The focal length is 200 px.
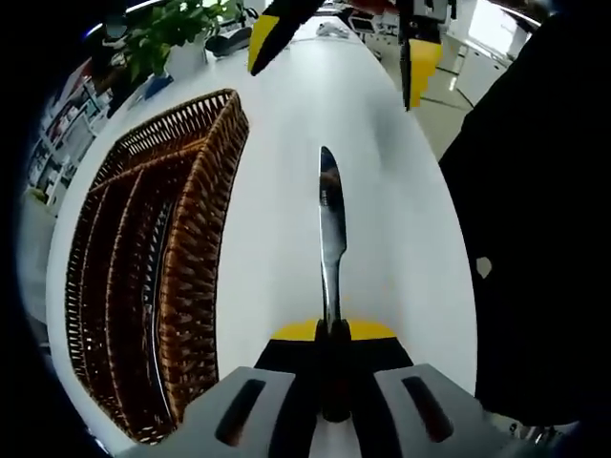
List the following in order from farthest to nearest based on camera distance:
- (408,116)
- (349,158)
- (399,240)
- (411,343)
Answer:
(408,116), (349,158), (399,240), (411,343)

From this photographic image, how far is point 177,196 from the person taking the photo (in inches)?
6.08

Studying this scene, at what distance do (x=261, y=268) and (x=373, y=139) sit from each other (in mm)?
159

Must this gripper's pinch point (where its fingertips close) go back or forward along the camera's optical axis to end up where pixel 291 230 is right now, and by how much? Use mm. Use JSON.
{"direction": "forward", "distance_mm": 20}

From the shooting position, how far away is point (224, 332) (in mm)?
116

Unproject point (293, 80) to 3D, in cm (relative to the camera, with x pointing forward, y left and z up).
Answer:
(24.4, 4.8, 24.2)

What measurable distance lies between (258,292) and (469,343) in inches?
6.40

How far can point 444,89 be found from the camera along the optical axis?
1.545m

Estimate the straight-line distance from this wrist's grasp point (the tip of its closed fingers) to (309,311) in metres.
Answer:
0.007

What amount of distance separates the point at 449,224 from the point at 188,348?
209 millimetres

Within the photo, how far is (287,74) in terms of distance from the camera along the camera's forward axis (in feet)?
0.841

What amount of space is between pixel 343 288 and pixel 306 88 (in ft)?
0.879

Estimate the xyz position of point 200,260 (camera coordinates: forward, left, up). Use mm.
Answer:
(114, 82, -17)

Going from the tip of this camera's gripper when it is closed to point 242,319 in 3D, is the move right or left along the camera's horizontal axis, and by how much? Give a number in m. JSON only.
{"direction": "left", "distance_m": 0.053}

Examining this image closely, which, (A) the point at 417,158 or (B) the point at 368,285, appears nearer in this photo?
(B) the point at 368,285

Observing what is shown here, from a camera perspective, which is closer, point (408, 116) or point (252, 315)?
point (252, 315)

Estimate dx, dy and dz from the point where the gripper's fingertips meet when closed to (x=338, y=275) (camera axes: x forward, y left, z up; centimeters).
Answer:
(0.2, -1.1, 2.5)

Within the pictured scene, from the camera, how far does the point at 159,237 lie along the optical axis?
139mm

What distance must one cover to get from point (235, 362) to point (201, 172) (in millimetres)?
132

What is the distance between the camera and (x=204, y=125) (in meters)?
0.186

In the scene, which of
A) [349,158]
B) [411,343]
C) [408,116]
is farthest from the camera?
[408,116]

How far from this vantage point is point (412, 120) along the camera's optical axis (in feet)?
0.653

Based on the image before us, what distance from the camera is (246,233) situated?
0.144 meters

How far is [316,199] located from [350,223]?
33 millimetres

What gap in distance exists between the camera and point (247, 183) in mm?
162

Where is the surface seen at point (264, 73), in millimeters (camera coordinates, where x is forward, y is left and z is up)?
(266, 108, 293)

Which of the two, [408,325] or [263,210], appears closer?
[408,325]
